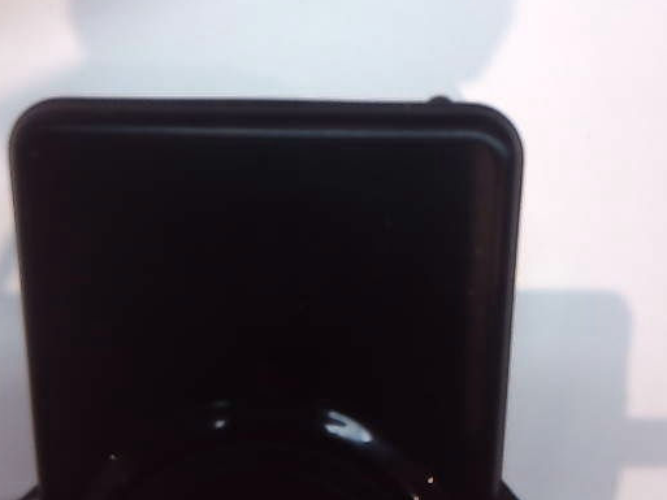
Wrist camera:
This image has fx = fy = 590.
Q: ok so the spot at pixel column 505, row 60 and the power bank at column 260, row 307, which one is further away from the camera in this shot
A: The spot at pixel column 505, row 60.
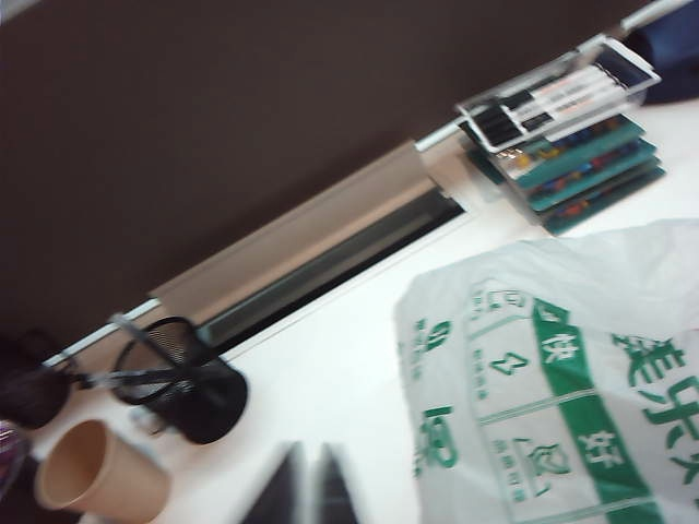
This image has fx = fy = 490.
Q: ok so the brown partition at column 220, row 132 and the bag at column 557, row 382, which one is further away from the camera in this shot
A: The brown partition.
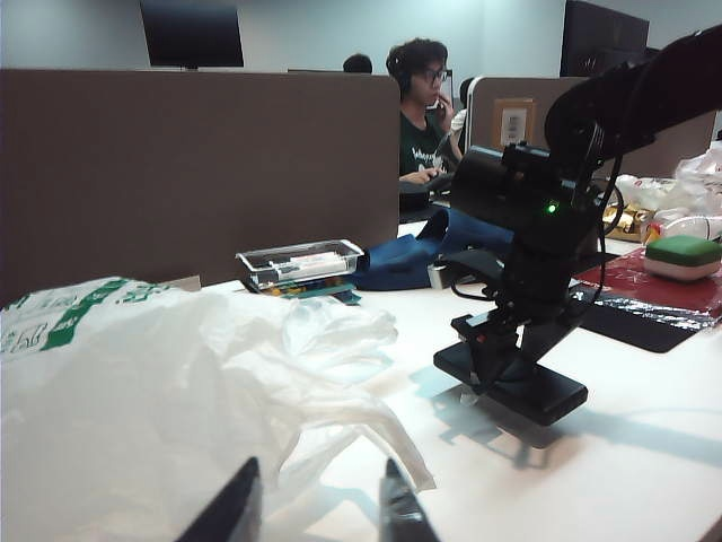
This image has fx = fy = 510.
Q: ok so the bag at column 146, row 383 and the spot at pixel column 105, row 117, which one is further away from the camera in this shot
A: The spot at pixel column 105, row 117.
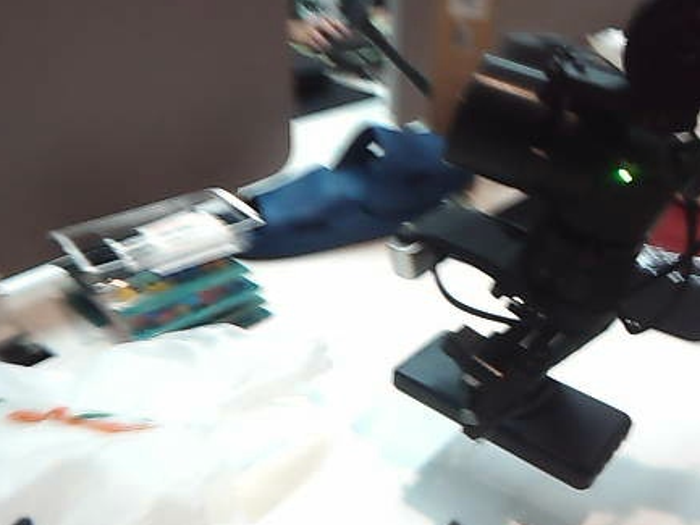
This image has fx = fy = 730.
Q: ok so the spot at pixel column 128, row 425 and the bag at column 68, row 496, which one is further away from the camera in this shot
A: The spot at pixel column 128, row 425.
